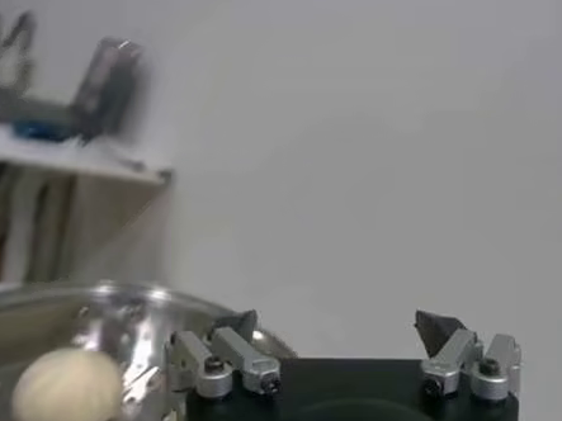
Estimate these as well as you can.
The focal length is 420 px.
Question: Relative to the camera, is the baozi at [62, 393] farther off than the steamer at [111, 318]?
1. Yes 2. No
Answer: 2

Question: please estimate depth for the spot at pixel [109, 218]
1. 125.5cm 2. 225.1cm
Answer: 1

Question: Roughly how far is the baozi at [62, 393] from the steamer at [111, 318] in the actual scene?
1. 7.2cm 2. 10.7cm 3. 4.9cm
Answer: 2

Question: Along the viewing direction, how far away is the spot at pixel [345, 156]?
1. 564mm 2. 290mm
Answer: 1

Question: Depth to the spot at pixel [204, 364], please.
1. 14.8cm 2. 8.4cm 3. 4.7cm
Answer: 1

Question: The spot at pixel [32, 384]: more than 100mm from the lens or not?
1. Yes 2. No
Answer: 1

